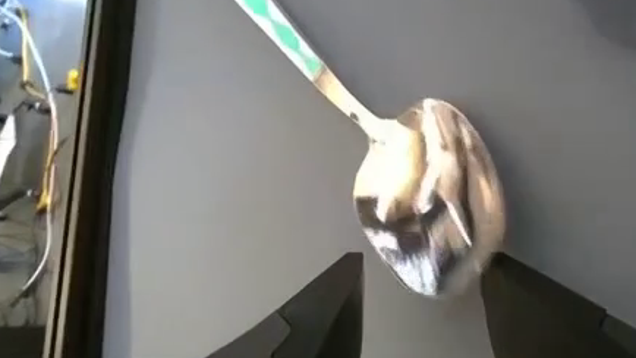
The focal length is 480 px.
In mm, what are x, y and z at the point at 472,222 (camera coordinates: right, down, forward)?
(35, 10, 102)

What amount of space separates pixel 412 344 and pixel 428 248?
0.098 feet

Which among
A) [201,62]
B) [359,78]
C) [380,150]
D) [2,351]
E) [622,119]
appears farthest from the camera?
[2,351]

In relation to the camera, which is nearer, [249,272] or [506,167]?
[506,167]

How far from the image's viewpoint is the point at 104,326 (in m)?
0.230

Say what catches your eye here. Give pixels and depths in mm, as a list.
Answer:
- spoon (430,217): 106 mm

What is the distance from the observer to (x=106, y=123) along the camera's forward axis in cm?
25.3

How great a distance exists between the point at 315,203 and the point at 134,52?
16.4 centimetres

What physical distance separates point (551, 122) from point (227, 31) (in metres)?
0.145

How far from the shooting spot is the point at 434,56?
0.432 feet

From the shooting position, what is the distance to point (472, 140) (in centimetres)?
10.8

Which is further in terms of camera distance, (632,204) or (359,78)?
(359,78)

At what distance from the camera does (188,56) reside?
0.735ft

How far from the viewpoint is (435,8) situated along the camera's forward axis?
0.440 feet

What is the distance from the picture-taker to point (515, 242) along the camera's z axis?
0.106m

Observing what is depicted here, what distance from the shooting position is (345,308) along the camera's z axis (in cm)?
7.6

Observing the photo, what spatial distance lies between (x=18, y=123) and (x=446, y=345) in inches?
126.17

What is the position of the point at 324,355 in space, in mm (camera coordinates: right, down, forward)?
(1, 23, 63)
